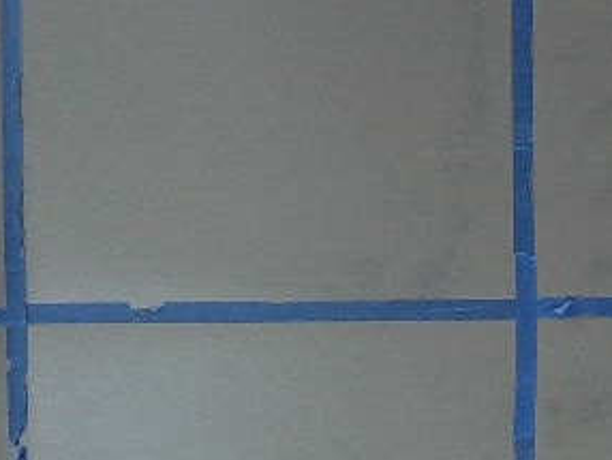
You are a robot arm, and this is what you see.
Prompt: Is the camera more than 200 mm away from the spot at pixel <16, 180>? Return a boolean.
Response: True

Prompt: Estimate the camera's range to the spot at pixel <499, 165>. Reply in plain English.
Response: The camera is 468 mm from the spot at pixel <499, 165>.

Prompt: What's the depth of the spot at pixel <583, 142> in this frame? Reply in plain English.
Response: 464 mm.

Prompt: Report the depth value at the spot at pixel <326, 317>. Reply in plain English.
Response: It's about 475 mm away.

Prompt: How far is the spot at pixel <495, 351> from me, looking through this camera? Reply in plain English.
Response: The depth is 465 mm.

Prompt: Give the depth of the spot at pixel <292, 215> relative to the camera. Reply in plain English.
Response: About 479 mm from the camera.

Prompt: Need depth of the spot at pixel <125, 435> from the camera. Reply in plain English.
Response: The depth is 485 mm.

